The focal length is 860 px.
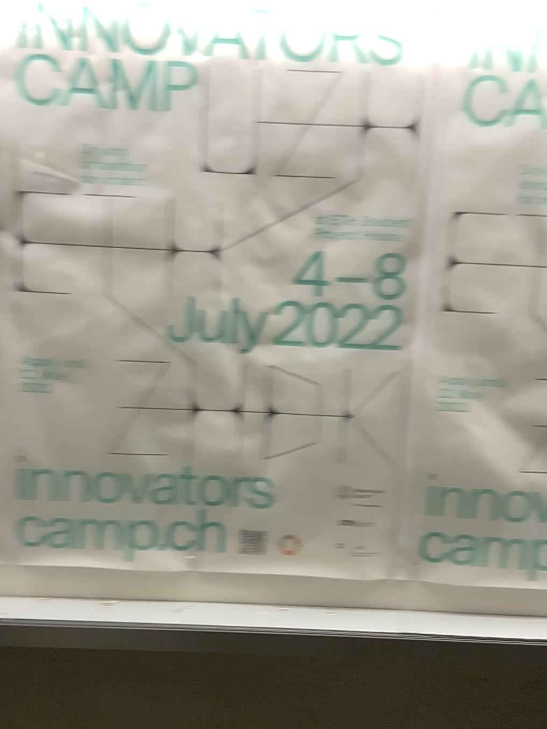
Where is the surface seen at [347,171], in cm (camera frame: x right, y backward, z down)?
(15, -178, -40)

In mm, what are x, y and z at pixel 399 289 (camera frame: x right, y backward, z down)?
(264, -1817, -158)

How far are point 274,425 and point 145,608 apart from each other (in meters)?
0.49

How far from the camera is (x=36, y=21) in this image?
68.2 inches

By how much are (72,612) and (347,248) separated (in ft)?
3.19

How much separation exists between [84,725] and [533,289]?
141cm

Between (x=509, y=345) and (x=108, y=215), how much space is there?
88cm

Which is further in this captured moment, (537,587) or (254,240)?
(537,587)

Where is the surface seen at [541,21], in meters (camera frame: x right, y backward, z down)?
(0.53, -1.74, -0.68)

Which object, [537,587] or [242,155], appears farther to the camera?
[537,587]

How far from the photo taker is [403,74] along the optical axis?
69.1 inches

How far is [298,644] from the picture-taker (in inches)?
71.6

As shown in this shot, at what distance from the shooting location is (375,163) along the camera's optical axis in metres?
1.78

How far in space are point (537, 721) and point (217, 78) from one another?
1597mm

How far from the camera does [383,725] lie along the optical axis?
6.53 ft

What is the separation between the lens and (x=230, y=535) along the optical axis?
1.89 meters

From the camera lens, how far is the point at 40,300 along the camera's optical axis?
181cm

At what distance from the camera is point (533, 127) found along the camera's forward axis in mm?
1771

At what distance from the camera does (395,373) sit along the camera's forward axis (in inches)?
72.4

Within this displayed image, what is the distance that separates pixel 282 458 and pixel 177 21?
92cm

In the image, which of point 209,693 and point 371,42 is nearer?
point 371,42
